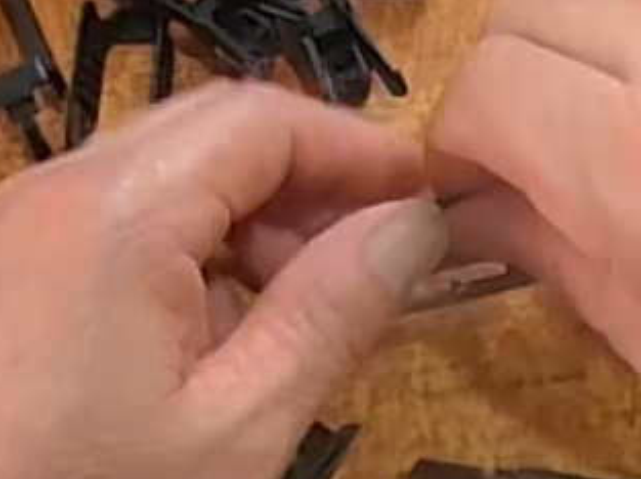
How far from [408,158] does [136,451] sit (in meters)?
0.09

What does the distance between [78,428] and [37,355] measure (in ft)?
0.05

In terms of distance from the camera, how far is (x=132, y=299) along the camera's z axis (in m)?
0.21

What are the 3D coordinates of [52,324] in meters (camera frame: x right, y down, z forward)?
(-0.044, 0.014, 0.212)

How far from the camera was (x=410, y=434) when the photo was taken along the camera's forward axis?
279mm

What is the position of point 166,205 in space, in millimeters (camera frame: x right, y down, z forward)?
(-27, -6, 223)

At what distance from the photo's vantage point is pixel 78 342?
0.21 m

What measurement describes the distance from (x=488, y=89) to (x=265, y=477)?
0.08 meters

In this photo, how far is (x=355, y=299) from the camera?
0.782 feet

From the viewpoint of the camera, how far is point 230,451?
218mm

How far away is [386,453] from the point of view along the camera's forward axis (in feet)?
0.91

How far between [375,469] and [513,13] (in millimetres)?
108

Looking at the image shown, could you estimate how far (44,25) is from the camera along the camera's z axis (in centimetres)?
33.5

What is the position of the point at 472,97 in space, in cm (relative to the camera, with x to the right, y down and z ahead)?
(2.7, -2.5, 21.7)

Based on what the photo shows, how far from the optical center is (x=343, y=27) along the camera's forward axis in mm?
312

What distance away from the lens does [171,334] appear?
8.68 inches
